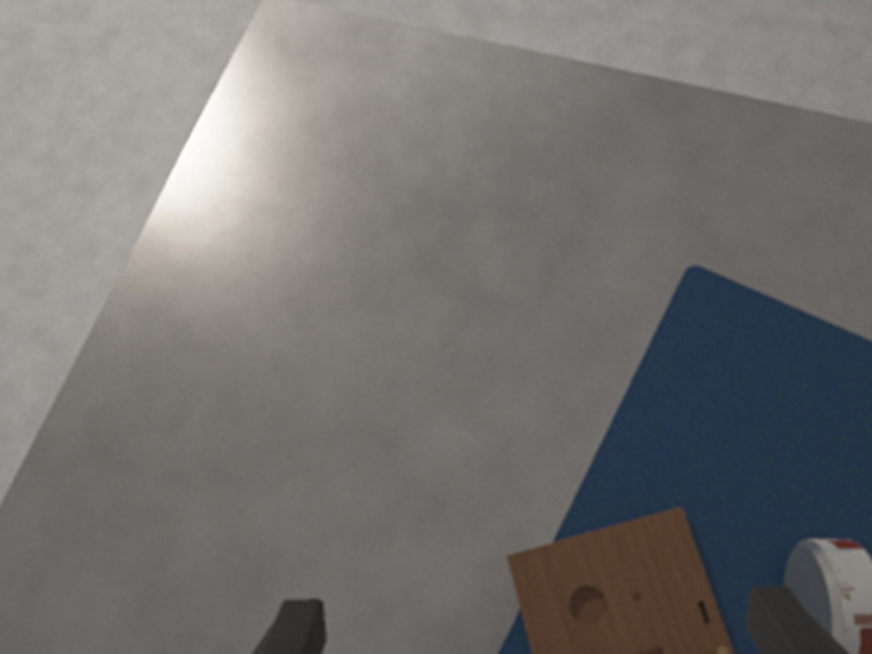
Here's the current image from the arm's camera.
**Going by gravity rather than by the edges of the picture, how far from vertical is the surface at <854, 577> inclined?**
68°

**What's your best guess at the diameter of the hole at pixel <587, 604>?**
2.6 cm

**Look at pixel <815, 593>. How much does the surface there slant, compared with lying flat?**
90°

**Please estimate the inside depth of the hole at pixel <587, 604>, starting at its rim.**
0.6 cm

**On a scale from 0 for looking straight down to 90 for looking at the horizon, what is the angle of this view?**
24°

